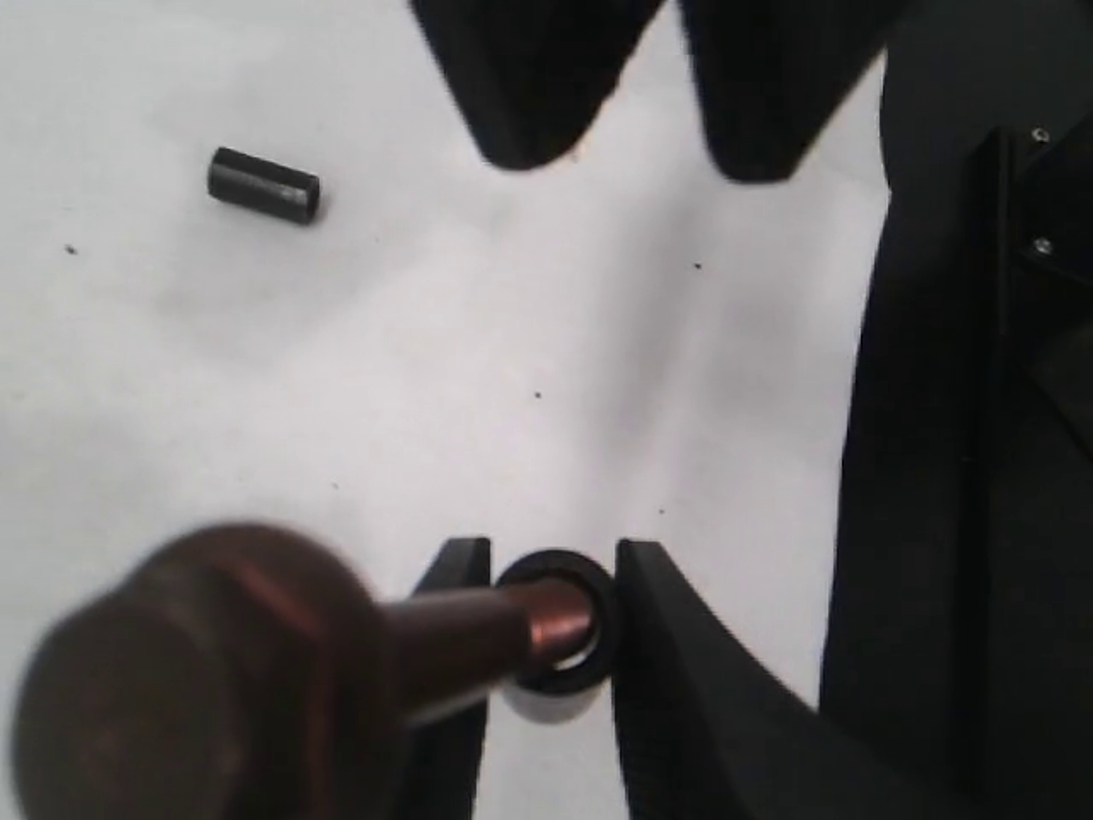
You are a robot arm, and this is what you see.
Query: How far from the white cover at <344, 378> is the spare sleeve at <265, 181> (inches)?
Result: 2.8
Query: Not the length, the width: how wide is the spare sleeve at <265, 181> (inches)?
Result: 0.6
Query: Depth estimate for the white cover at <344, 378>, please. Report lengths in inches.
Result: 10.5
Query: Depth estimate for the spare sleeve at <265, 181>, please. Report lengths in inches.
Result: 10.9
